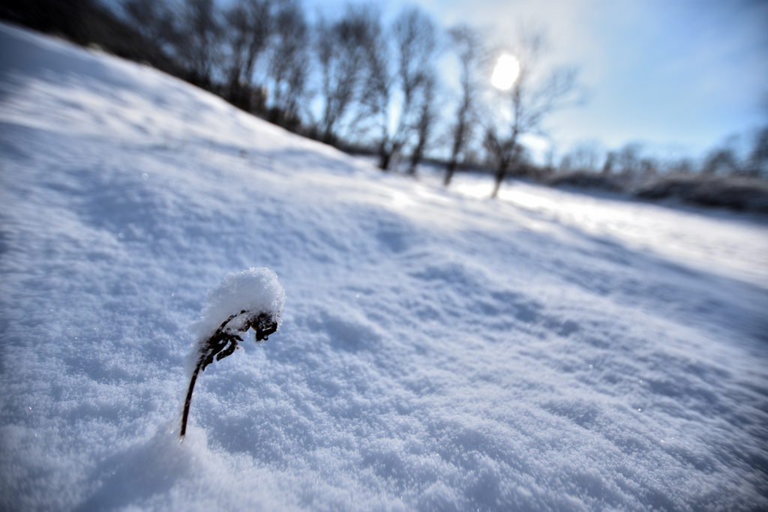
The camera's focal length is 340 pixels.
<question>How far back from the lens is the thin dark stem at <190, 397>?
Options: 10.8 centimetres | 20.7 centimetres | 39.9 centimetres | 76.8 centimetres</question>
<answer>20.7 centimetres</answer>
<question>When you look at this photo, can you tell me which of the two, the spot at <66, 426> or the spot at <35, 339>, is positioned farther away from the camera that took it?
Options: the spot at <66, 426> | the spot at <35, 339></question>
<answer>the spot at <35, 339></answer>
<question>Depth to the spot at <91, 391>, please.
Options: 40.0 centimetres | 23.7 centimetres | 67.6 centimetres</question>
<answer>23.7 centimetres</answer>
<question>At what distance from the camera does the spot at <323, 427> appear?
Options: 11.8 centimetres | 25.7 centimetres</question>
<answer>25.7 centimetres</answer>
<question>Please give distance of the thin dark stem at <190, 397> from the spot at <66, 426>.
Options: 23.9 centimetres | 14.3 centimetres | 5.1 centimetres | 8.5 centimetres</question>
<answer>8.5 centimetres</answer>
